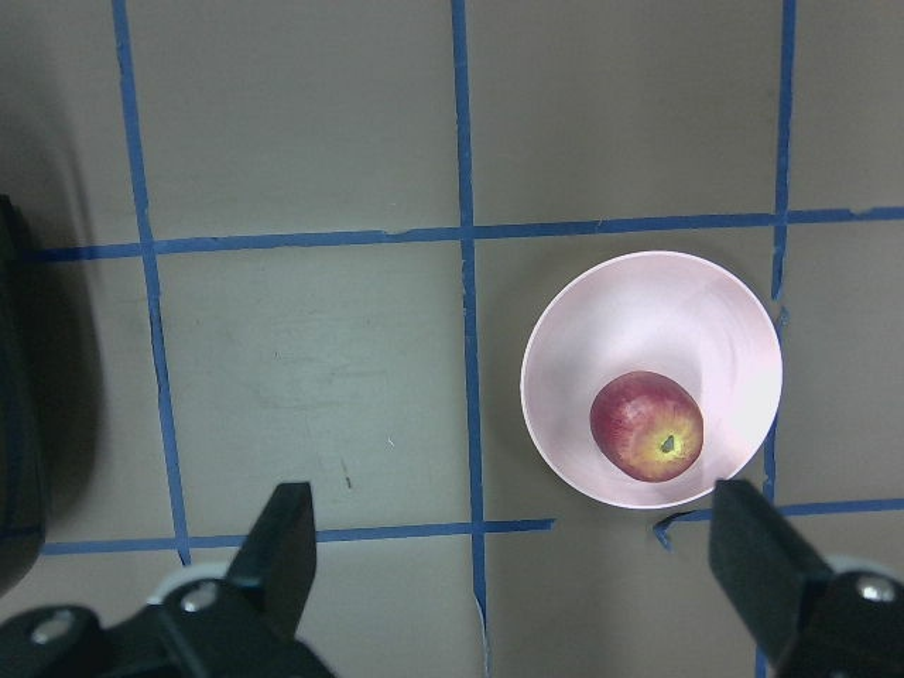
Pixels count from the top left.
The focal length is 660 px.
Gripper's trailing side when heading for the apple, camera view: left or right?

Left.

When laying out callouts, which side of the apple, right or left, is nearer the gripper?

Left.

With x growing to the right, is centre_x minus the bowl at <670, 314>'s x less than zero?

Yes.

